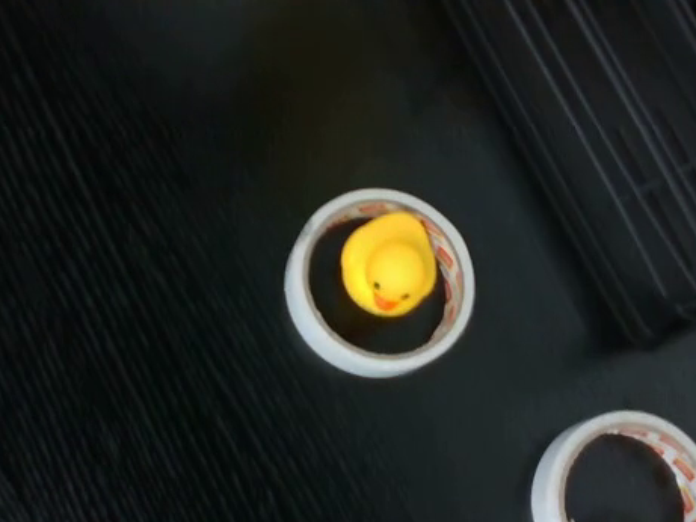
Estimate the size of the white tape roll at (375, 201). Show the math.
Real size ≈ 9.6 cm
Edge pixels: (379, 189), (379, 376)
Size in pixels = 376 - 189 = 187 px
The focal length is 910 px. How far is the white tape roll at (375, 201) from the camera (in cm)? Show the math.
Distance from the camera = focal length * real size / size in pixels = 910 * 9.6 / 187 = 46.7 cm
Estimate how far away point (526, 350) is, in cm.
48.9
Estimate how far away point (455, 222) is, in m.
0.493
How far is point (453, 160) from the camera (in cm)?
49.9
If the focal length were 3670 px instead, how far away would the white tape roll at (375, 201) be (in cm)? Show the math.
Distance from the camera = focal length * real size / size in pixels = 3670 * 9.6 / 187 = 188.4 cm
